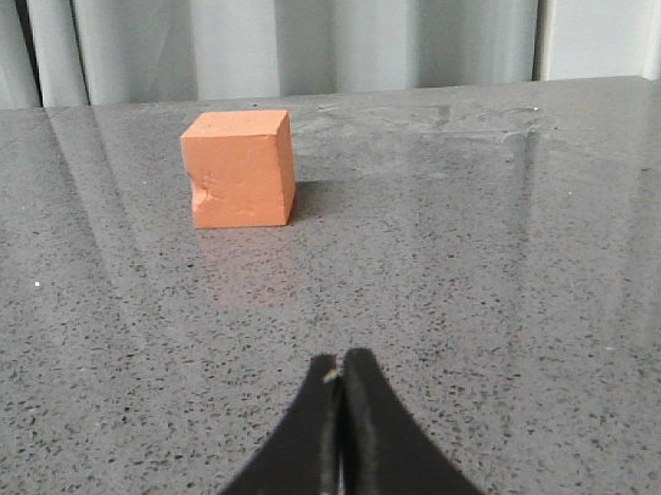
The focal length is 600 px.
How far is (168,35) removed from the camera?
69.1 centimetres

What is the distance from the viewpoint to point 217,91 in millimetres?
721

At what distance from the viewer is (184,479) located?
20.7 cm

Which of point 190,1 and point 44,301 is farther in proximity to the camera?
point 190,1

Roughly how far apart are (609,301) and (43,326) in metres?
0.274

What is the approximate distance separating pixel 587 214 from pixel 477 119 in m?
0.234

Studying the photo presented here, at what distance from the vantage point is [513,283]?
12.07 inches

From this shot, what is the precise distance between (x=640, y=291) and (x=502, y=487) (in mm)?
148

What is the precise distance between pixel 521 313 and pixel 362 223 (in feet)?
0.430

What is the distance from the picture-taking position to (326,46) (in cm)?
69.4

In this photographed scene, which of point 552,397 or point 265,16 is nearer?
point 552,397

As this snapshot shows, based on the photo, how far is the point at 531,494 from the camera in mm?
193

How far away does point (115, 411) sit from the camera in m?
0.240

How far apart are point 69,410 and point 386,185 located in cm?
27.0

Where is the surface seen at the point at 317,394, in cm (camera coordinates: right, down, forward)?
(-0.2, 2.3, 9.4)

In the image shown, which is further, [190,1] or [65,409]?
[190,1]

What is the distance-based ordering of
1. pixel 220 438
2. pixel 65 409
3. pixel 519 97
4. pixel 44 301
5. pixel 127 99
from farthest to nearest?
pixel 127 99 > pixel 519 97 > pixel 44 301 > pixel 65 409 > pixel 220 438

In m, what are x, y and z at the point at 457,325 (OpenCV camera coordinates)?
(0.058, 0.036, 0.277)

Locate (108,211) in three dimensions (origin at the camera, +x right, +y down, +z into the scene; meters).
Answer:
(-0.156, -0.026, 0.427)

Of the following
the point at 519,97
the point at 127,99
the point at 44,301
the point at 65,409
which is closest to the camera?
the point at 65,409

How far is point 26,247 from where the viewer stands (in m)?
0.381

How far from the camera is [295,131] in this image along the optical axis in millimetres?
581

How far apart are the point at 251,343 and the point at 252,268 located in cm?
7.3
